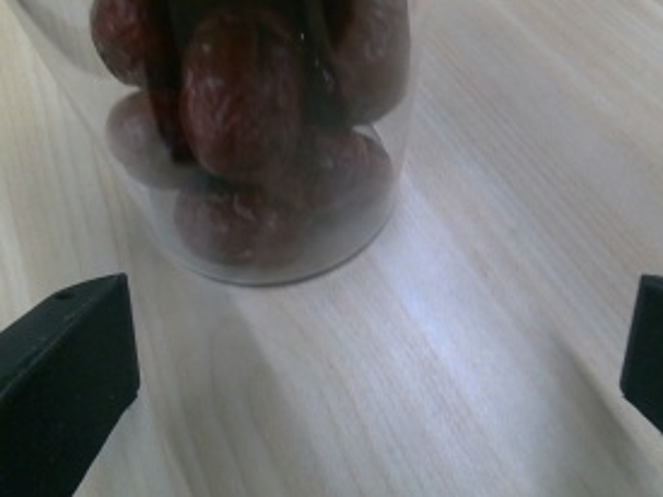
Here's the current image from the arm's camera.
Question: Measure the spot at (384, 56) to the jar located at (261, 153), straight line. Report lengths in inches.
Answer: Close to 1 in.

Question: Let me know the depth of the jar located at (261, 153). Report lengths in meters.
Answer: Somewhere near 0.08 m.

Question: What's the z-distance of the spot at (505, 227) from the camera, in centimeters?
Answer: Depth: 12 cm.

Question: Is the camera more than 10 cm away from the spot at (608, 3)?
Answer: yes

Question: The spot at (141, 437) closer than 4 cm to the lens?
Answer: no

